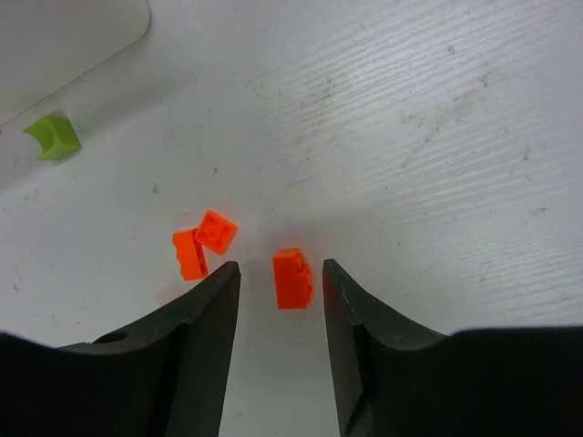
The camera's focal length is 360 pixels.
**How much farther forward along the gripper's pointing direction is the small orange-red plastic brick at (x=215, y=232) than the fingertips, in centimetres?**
It's 2.4 cm.

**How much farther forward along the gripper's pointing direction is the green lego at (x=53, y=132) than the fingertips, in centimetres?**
It's 5.7 cm.

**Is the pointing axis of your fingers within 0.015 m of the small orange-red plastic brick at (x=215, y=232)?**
No.

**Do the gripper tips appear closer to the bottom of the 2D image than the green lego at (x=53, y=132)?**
Yes.

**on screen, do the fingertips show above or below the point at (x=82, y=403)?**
In the image, the fingertips are above the point at (x=82, y=403).

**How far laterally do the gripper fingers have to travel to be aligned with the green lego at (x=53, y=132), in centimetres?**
10.6 cm to the left or so.

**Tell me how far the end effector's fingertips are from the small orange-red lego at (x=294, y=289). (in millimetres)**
About 14 mm.

